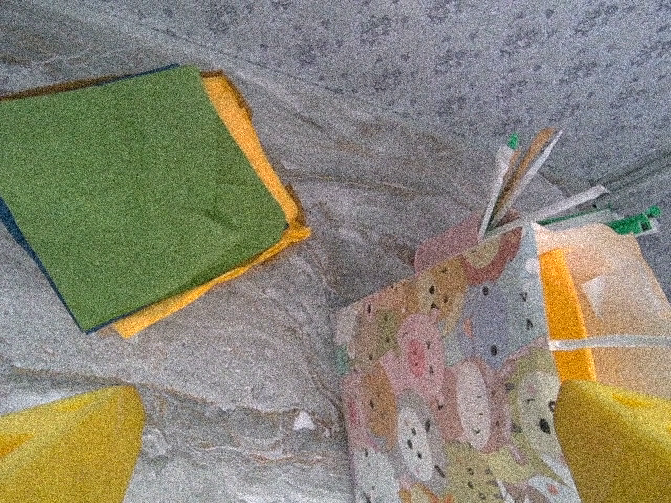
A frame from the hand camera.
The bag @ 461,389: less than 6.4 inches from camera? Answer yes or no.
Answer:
no
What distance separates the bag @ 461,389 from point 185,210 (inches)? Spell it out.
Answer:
ten inches
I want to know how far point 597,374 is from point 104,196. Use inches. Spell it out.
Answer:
sixteen inches
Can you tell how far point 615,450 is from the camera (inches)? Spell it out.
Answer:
three inches
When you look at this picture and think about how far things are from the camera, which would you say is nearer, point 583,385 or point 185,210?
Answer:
point 583,385
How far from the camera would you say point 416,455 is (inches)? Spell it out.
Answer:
twelve inches
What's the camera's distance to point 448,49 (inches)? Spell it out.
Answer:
twenty-one inches
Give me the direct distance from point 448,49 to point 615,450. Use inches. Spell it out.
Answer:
twenty-two inches
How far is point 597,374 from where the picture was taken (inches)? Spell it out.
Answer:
twelve inches
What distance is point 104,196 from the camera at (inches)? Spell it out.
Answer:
thirteen inches
